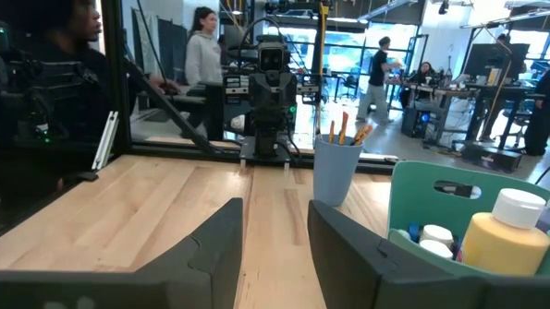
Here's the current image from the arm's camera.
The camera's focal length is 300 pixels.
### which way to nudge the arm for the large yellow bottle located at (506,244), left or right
right

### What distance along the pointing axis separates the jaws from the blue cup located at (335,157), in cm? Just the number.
39.1

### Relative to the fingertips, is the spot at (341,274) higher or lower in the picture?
lower

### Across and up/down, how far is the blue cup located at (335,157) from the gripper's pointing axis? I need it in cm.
13.1 right, 10.7 down

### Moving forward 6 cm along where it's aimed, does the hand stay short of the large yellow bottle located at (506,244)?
yes

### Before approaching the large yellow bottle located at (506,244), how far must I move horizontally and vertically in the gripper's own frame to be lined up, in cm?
18.1 right, 7.7 down

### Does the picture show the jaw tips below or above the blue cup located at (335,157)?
below

